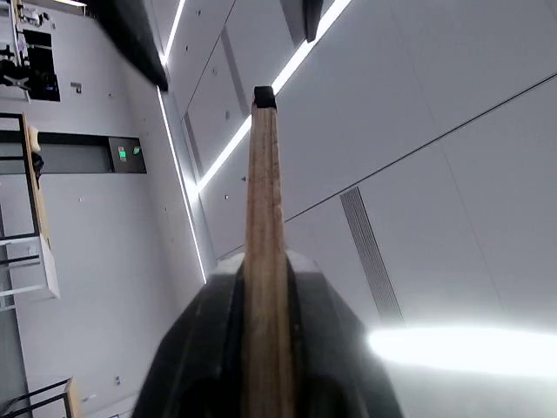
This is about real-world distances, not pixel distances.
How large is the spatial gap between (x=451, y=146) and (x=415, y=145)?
16.3cm

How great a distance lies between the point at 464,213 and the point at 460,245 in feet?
0.516

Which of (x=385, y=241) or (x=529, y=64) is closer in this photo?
(x=529, y=64)

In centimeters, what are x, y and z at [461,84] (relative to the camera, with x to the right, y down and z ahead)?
(85.5, -66.9, 120.2)

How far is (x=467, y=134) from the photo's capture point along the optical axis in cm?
122.0

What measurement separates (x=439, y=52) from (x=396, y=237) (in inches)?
36.69

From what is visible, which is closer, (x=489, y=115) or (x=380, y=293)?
(x=489, y=115)

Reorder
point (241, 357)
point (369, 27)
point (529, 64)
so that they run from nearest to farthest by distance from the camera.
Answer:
point (241, 357) → point (529, 64) → point (369, 27)

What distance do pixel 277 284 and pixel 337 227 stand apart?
5.941 ft

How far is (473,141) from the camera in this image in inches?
47.63

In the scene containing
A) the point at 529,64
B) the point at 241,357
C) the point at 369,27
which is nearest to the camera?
the point at 241,357

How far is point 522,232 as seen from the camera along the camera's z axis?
113.8 centimetres

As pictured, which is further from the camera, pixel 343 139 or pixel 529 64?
pixel 343 139

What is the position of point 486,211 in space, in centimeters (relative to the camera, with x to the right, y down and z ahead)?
(97.8, -9.4, 121.9)

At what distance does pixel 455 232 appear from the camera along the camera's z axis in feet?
4.340

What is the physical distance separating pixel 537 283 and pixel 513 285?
8.6 centimetres

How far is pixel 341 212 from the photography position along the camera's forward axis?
5.865 ft

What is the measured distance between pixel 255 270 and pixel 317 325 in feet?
0.089

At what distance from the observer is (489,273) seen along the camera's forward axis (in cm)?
124.9

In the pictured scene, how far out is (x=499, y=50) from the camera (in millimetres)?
1083

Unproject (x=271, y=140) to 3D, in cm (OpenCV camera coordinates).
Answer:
(-0.1, -3.8, 11.1)

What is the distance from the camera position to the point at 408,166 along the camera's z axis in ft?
4.700

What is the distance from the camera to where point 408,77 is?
1.360m
